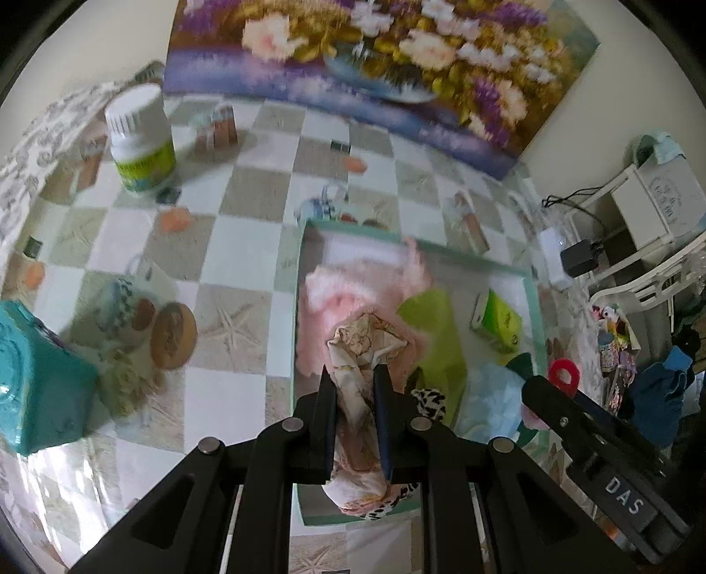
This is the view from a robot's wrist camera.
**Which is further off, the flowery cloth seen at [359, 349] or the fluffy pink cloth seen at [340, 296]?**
the fluffy pink cloth

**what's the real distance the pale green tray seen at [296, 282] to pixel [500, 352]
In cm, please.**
approx. 22.9cm

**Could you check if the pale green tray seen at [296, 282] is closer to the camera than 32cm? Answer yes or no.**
yes

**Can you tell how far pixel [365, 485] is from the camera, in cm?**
approx. 9.3cm

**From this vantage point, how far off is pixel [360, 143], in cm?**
approx. 30.2cm

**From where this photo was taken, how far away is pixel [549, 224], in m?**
approx. 0.455m

